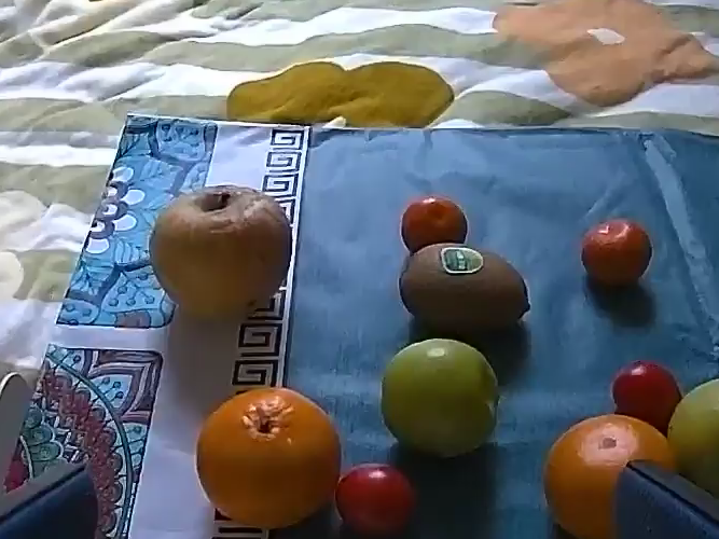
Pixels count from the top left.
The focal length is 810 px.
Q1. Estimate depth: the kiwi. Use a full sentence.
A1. Along the camera's viewing axis, the kiwi is 396 mm out.

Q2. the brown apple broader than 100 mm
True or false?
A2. false

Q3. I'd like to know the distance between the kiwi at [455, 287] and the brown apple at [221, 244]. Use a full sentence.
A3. The kiwi at [455, 287] and the brown apple at [221, 244] are 117 mm apart.

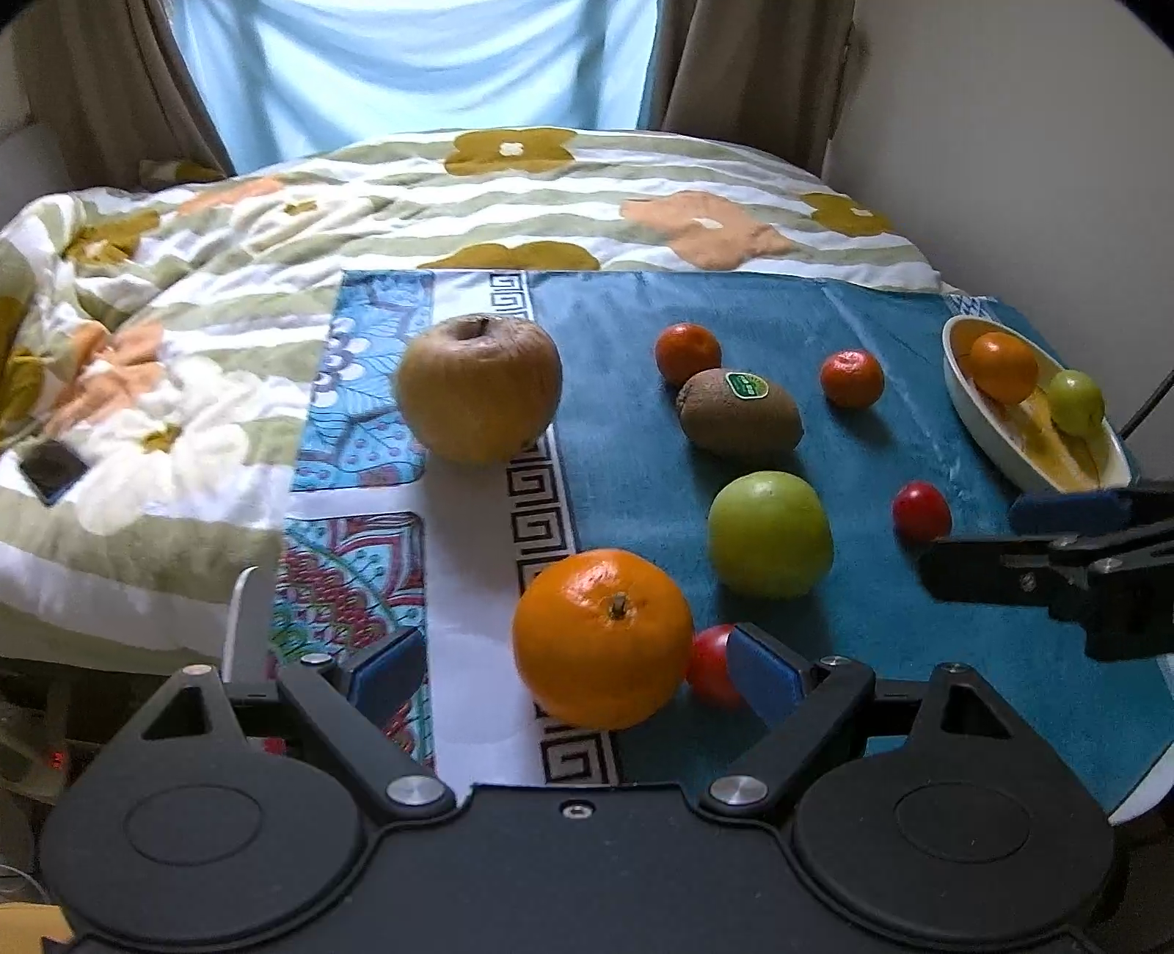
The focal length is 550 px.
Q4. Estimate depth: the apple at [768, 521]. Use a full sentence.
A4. Along the camera's viewing axis, the apple at [768, 521] is 192 mm out.

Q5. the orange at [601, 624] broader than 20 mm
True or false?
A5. true

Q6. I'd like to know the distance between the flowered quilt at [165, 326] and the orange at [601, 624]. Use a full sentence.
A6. The flowered quilt at [165, 326] and the orange at [601, 624] are 838 mm apart.

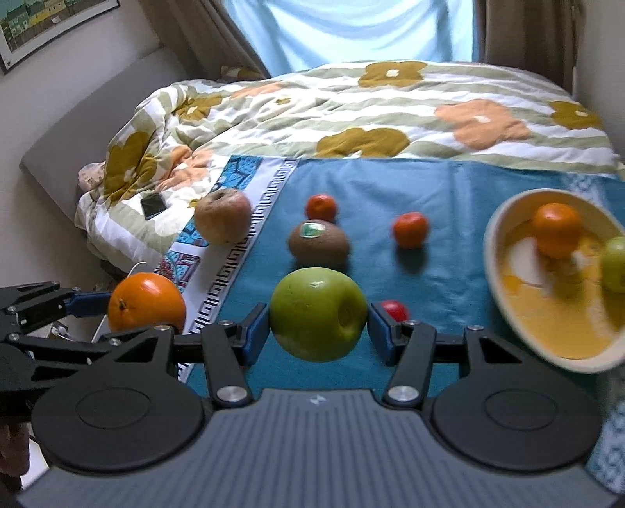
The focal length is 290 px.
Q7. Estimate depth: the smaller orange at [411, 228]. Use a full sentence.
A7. Along the camera's viewing axis, the smaller orange at [411, 228] is 270 mm out.

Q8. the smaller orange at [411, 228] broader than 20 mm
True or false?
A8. true

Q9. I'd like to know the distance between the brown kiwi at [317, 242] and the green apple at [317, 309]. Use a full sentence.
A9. The brown kiwi at [317, 242] and the green apple at [317, 309] are 160 mm apart.

